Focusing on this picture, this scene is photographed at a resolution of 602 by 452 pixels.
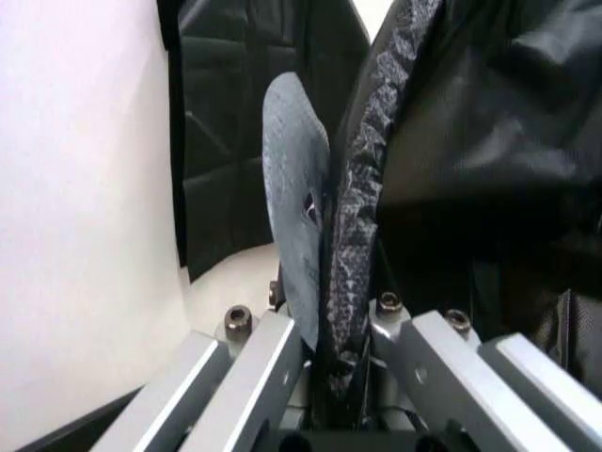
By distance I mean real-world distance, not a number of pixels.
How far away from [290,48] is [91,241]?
0.311m

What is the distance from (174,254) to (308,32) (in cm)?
30.5

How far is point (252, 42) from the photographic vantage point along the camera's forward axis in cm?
37.6

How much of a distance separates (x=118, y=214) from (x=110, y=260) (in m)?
0.049

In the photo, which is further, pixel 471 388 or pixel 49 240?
pixel 49 240

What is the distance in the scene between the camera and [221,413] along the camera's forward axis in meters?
0.061

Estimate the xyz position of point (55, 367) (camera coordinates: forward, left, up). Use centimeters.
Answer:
(38.7, 31.2, -13.2)

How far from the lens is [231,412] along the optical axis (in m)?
0.061

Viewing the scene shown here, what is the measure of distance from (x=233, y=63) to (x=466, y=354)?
0.364m

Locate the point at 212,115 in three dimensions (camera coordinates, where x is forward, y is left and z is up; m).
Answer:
(0.370, 0.105, 0.105)

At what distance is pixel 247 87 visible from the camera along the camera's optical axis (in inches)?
15.33

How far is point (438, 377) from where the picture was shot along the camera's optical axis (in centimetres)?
7.1

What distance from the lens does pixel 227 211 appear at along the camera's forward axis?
432 millimetres

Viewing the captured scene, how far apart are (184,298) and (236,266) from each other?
9.1cm

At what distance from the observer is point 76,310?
37.9 cm

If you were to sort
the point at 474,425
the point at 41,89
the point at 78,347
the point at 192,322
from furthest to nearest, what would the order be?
the point at 192,322 → the point at 78,347 → the point at 41,89 → the point at 474,425

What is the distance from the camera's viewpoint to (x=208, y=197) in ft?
1.324

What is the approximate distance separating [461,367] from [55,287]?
1.411ft

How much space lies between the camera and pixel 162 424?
0.061 metres

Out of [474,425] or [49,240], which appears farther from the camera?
[49,240]

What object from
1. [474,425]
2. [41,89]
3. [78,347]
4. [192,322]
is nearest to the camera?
[474,425]

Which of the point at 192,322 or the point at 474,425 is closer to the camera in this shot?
the point at 474,425

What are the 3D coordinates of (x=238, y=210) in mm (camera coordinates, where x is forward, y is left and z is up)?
(443, 88, 21)
